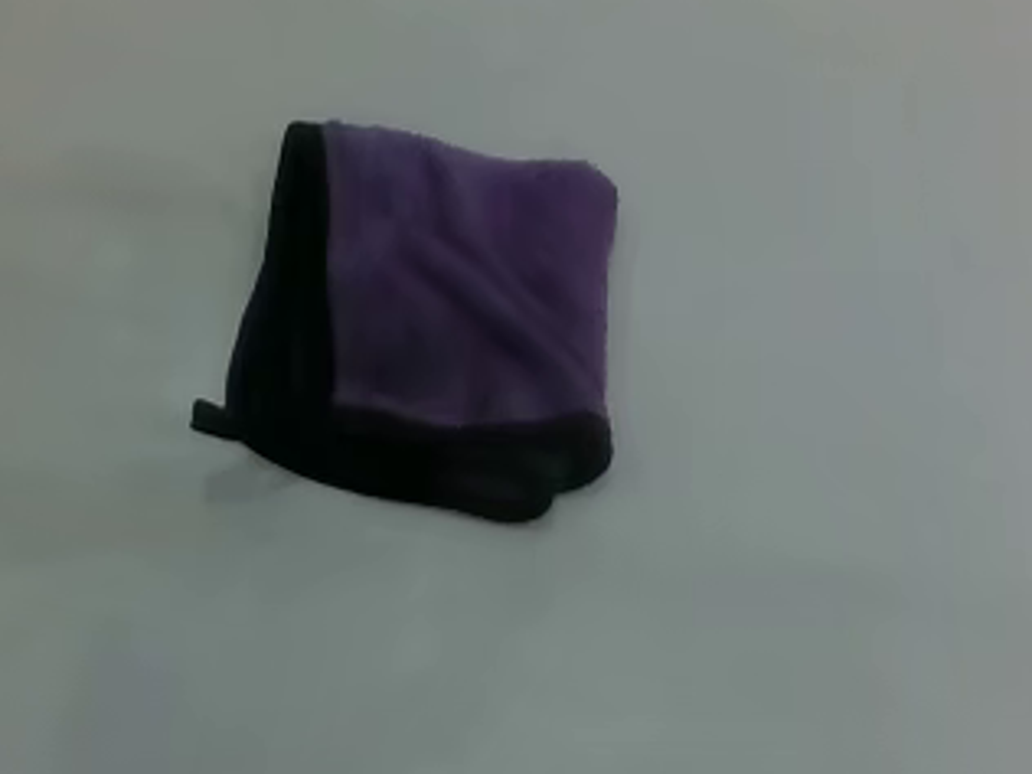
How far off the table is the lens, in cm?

46.9

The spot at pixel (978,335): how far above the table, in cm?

0.0

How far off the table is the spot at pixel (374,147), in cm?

1.8

